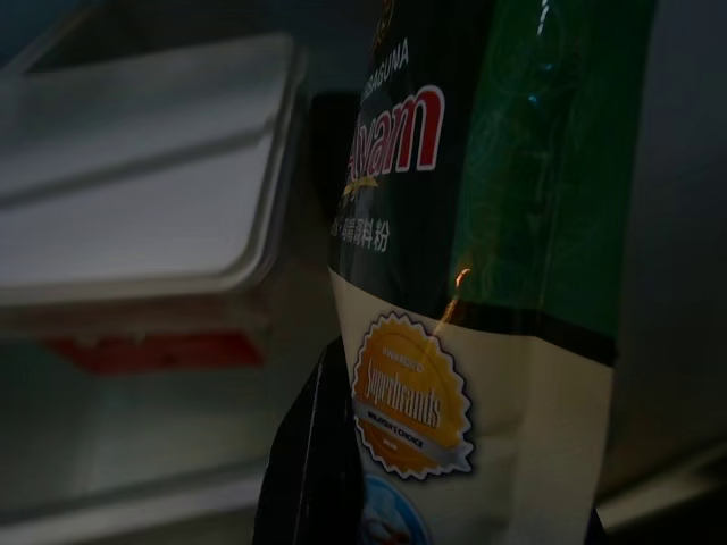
<question>Can you tell how far the spot at (x=406, y=370) is from the camera? Roughly is fine.</question>
<answer>Somewhere near 6 centimetres.</answer>
<question>As seen in the photo, which lies farther from the camera: the spot at (x=390, y=312) or the spot at (x=237, y=216)?</question>
<answer>The spot at (x=237, y=216) is the farther one.</answer>
<question>From this vantage point, how far off is the spot at (x=365, y=405)? Roughly is fine.</question>
<answer>About 7 centimetres.</answer>
<question>How far away from the viewer does the spot at (x=395, y=60) sit? Roughly is fine.</question>
<answer>The spot at (x=395, y=60) sits about 7 centimetres away.</answer>
